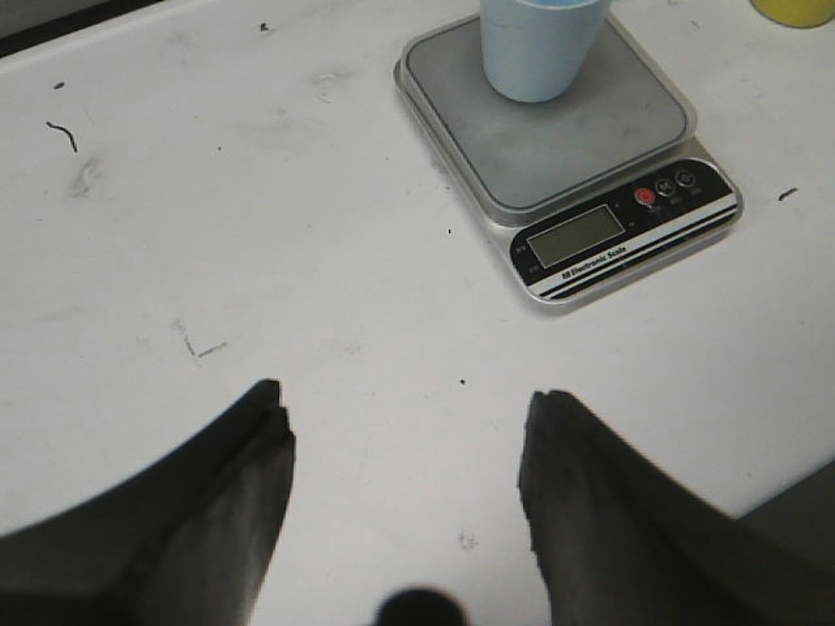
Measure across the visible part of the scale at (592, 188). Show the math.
Real span ≈ 14.6 cm
Opposite edges: (468, 198), (665, 78)
Span in the image = √((665 − 468)² + (198 − 78)²) = 231 px
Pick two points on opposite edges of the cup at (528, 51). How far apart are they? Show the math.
Real span ≈ 5.9 cm
Opposite edges: (482, 51), (587, 51)
Span in the image = 587 − 482 = 105 px
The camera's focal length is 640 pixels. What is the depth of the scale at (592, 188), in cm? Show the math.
Depth = focal length × real span ÷ span in the image = 640 × 14.6 ÷ 231 = 40.5 cm
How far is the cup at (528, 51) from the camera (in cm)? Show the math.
Depth = focal length × real span ÷ span in the image = 640 × 5.9 ÷ 105 = 36.0 cm
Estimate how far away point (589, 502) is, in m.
0.09
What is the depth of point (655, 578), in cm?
7.4
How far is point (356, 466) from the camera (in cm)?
33.7
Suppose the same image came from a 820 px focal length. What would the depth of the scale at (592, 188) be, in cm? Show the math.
Depth = focal length × real span ÷ span in the image = 820 × 14.6 ÷ 231 = 51.8 cm
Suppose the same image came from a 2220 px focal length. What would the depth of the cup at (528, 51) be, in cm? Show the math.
Depth = focal length × real span ÷ span in the image = 2220 × 5.9 ÷ 105 = 124.7 cm
